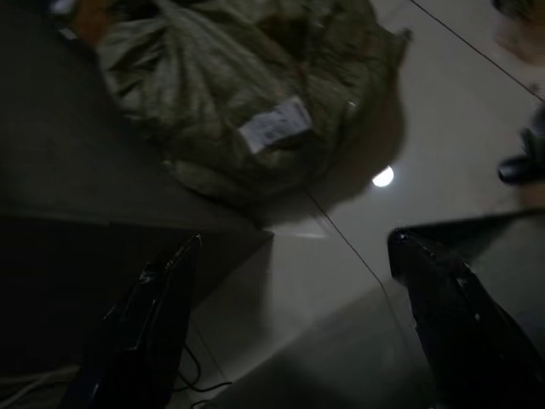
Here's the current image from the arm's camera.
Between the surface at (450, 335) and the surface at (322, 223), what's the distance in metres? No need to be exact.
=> 0.85 m
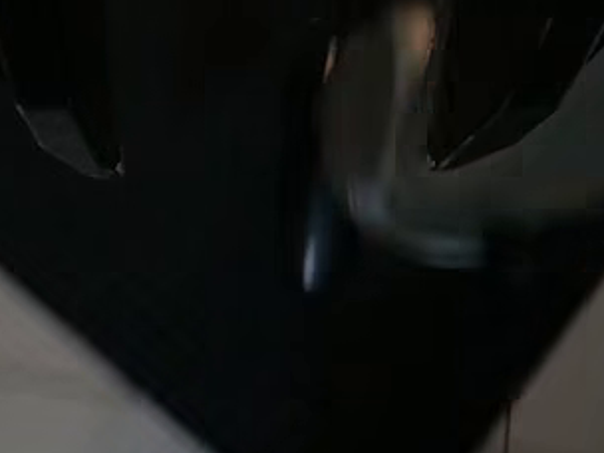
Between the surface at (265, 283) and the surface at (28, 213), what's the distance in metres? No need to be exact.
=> 0.20 m
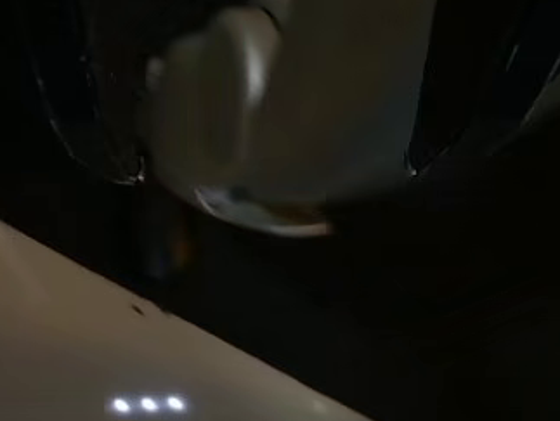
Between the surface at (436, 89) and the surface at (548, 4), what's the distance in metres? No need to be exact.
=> 0.03 m
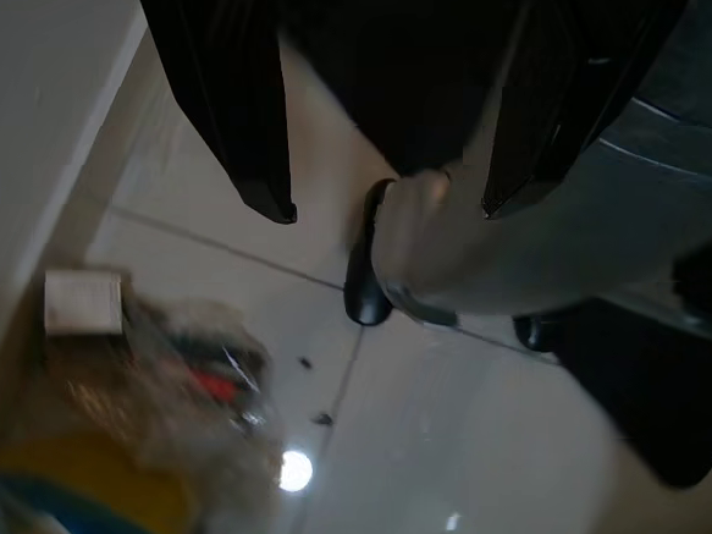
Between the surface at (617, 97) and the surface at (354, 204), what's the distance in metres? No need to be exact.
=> 0.58 m
